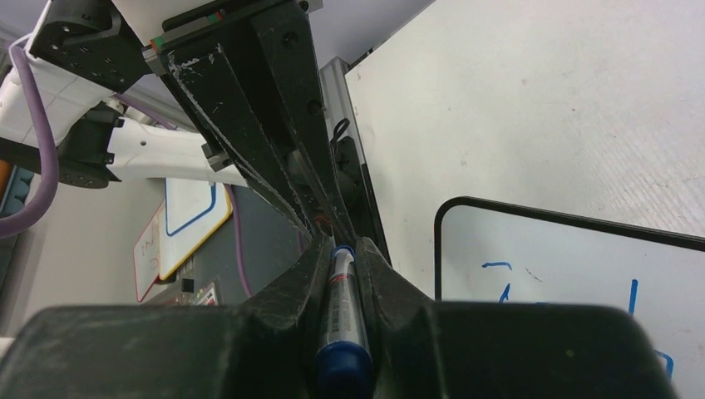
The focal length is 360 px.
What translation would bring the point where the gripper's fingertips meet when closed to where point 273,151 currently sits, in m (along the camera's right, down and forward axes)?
(-0.033, -0.041, 0.021)

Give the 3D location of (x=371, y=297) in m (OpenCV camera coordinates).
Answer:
(0.005, 0.023, 0.084)

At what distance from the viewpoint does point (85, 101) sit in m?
0.299

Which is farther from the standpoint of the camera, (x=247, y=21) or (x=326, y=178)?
(x=326, y=178)

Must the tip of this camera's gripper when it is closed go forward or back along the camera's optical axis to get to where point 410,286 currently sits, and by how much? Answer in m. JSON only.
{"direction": "back", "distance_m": 0.058}

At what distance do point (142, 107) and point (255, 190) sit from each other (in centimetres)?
57.8

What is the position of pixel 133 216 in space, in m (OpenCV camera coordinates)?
(-1.518, 0.122, 2.512)

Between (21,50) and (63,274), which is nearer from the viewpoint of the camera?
(21,50)

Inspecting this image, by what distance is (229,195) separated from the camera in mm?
785

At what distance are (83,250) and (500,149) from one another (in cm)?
258.0

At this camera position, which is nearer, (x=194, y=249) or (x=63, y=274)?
(x=194, y=249)

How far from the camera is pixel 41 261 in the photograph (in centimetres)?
203.4

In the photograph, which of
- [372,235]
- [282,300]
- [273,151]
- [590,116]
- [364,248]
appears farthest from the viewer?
[372,235]

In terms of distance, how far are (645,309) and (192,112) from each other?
0.252 metres

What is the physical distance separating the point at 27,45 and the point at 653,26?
54.8cm

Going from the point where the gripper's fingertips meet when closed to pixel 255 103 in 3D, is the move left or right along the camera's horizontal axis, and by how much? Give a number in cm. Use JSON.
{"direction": "left", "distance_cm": 4.2}

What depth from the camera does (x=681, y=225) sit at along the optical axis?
1.001ft

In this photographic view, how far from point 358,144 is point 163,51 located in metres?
0.468

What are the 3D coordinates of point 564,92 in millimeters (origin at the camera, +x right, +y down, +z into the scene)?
(241, -119, 400)

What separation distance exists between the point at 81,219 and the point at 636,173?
2.761 m

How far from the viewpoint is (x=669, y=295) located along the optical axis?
0.174 metres

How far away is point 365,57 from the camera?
2.160ft

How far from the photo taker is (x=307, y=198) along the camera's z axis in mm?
187

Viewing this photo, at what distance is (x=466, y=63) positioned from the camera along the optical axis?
1.639 feet

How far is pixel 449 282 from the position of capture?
0.272 m

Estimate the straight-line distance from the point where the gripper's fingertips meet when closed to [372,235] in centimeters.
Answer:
36.6

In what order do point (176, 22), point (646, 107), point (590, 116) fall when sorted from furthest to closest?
point (590, 116)
point (646, 107)
point (176, 22)
